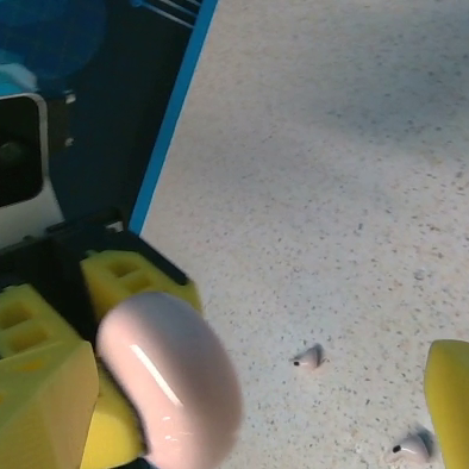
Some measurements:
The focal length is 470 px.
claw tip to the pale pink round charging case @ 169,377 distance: 28 mm.
